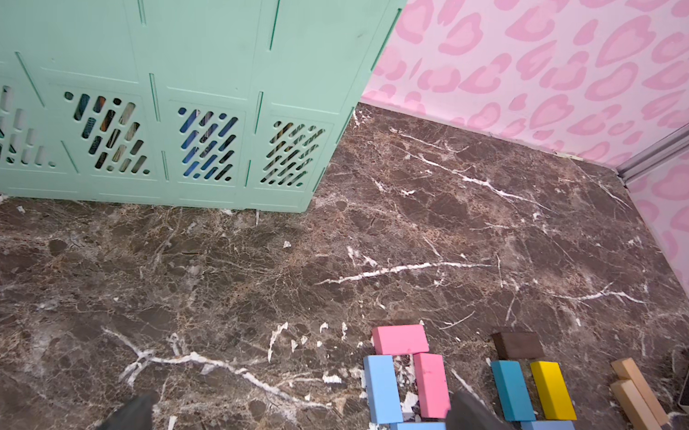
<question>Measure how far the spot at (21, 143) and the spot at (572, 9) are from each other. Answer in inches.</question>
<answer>28.0 in.</answer>
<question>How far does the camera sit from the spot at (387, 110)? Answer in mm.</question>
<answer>584 mm.</answer>
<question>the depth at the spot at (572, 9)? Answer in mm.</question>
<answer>527 mm.</answer>
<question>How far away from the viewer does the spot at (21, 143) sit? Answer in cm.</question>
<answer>23.0 cm.</answer>
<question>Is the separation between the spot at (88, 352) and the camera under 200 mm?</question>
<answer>Nope.</answer>
